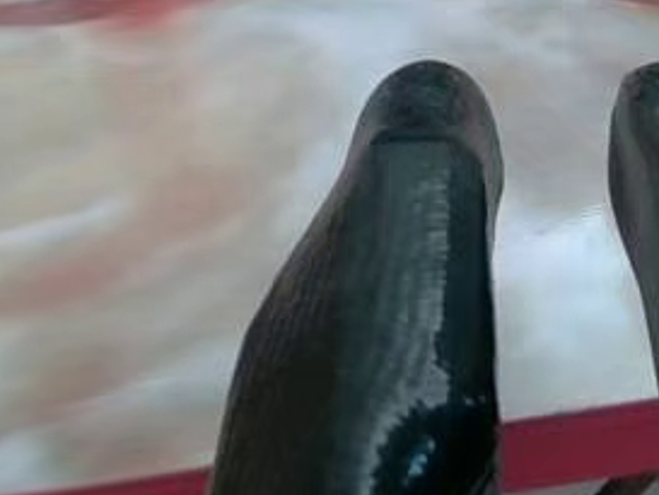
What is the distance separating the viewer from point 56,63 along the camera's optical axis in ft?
0.787

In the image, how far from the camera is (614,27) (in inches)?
8.67

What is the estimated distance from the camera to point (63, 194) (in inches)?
8.05

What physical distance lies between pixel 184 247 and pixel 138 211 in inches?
0.62

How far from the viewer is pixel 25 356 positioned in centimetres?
17.1

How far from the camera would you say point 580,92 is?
0.203 m

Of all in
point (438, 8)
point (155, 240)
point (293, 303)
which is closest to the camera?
point (293, 303)

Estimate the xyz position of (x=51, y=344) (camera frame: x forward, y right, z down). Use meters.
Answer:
(0.173, -0.047, 0.016)

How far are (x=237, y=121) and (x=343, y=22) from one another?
0.042 metres

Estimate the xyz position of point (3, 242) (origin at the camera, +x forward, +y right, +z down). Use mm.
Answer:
(196, -62, -1)

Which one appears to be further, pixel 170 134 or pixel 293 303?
pixel 170 134

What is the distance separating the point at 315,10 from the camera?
24.2 cm

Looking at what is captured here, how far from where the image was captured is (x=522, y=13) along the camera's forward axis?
22.9 cm

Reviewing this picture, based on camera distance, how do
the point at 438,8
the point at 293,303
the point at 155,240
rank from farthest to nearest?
the point at 438,8
the point at 155,240
the point at 293,303

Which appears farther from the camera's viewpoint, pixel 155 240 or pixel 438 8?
pixel 438 8

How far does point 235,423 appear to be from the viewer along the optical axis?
71 millimetres

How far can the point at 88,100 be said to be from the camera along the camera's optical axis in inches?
8.98

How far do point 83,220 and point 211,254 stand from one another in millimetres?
30

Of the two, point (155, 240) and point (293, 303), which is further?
point (155, 240)

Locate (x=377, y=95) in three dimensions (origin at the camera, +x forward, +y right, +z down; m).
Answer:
(0.099, 0.005, -0.016)

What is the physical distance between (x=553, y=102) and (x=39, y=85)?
0.392 feet

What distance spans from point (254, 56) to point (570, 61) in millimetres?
74
